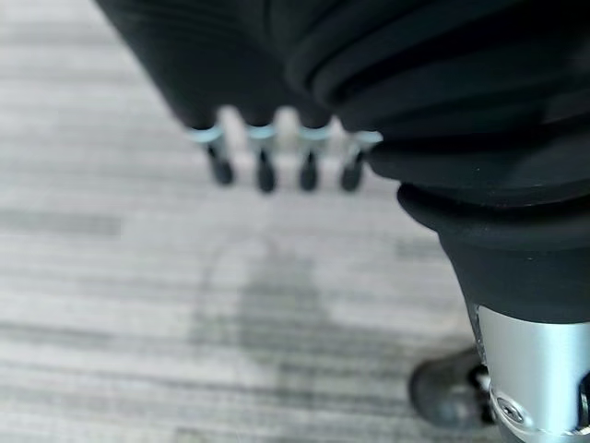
Could you check which is nearer to the camera, pixel x=575, y=388 or pixel x=204, y=245?
Answer: Pixel x=575, y=388.
What's the range from the camera to pixel x=286, y=314, in inches?
Answer: 14.6 inches.
How far into the scene is pixel x=33, y=298, counting from the camera, in inches?
Answer: 14.8 inches.
